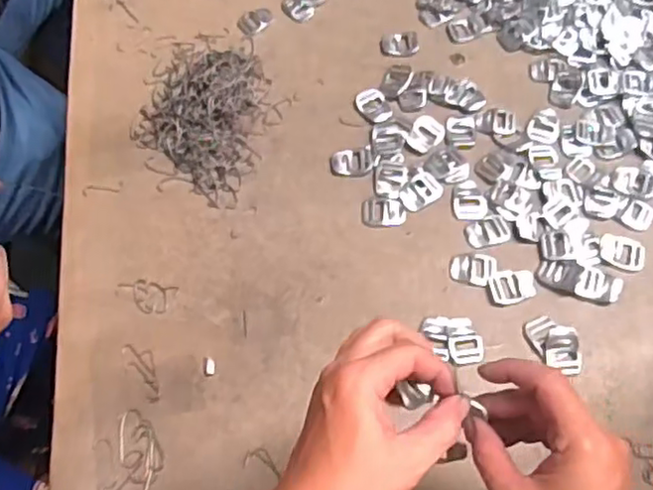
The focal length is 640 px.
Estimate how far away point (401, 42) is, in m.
0.687
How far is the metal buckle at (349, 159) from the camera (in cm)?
62.7
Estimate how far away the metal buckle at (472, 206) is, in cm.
59.9
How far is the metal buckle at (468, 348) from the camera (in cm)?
53.9
